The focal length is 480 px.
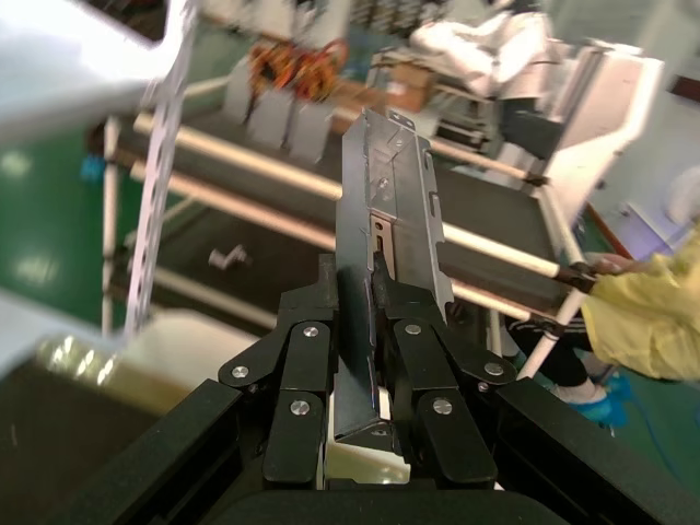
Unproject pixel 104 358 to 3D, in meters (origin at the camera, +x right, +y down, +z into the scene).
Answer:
(-0.267, 0.104, 0.500)

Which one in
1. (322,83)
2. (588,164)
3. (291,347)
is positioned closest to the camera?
(291,347)

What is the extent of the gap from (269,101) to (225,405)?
132.8 centimetres

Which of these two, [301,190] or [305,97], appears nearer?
[301,190]

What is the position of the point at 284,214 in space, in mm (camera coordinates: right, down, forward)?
(-139, -101, 1006)

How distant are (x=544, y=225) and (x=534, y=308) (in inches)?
13.68

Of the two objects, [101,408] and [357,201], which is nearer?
[357,201]

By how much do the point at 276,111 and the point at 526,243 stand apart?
2.456 feet

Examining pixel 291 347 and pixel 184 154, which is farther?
pixel 184 154

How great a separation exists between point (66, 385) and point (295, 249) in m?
1.064

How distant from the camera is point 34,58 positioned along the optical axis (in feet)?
1.361

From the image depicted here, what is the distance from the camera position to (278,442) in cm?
8.6

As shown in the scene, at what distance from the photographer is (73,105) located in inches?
14.69

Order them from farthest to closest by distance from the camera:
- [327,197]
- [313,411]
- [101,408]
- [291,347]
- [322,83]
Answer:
1. [322,83]
2. [327,197]
3. [101,408]
4. [291,347]
5. [313,411]

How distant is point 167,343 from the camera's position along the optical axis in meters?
0.585

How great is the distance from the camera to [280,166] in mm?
1038

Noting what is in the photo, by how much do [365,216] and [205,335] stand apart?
50.2 centimetres

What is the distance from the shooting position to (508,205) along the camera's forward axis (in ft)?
4.564

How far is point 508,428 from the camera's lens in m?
0.099

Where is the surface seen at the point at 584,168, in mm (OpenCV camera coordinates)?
(825, -330, 1722)

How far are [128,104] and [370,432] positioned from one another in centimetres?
41.7

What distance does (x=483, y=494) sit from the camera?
70mm

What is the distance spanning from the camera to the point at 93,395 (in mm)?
454
